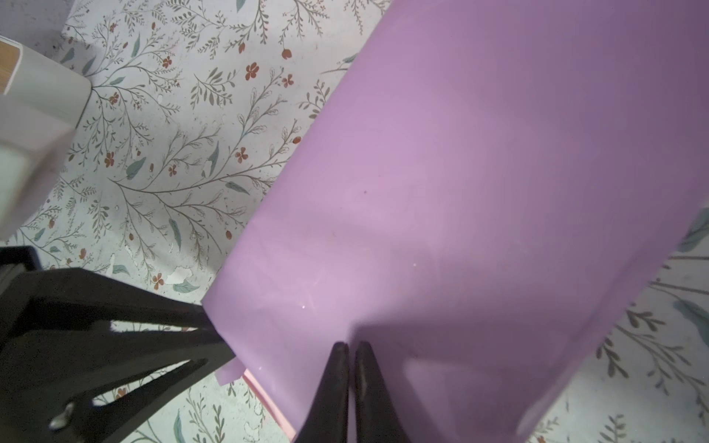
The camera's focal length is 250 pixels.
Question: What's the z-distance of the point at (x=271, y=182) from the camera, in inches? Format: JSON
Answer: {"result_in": 8.4}

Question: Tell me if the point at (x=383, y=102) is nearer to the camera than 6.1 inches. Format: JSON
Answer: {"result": true}

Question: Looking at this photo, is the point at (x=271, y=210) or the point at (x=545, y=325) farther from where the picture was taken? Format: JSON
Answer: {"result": "point at (x=271, y=210)"}

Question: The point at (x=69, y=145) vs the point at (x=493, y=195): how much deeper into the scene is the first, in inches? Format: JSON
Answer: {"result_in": 9.3}

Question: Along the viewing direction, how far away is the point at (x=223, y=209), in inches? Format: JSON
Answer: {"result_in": 8.9}

